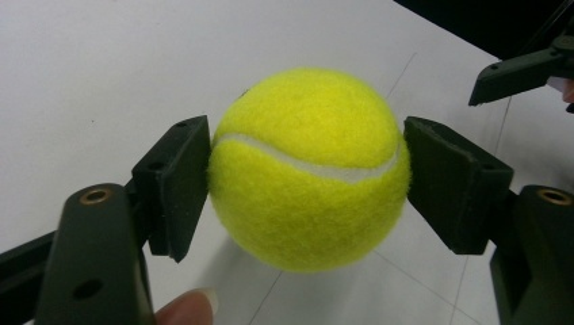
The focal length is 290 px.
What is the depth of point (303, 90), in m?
0.07
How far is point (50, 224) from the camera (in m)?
0.14
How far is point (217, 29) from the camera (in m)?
0.23
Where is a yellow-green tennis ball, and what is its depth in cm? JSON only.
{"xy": [309, 171], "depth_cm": 6.5}
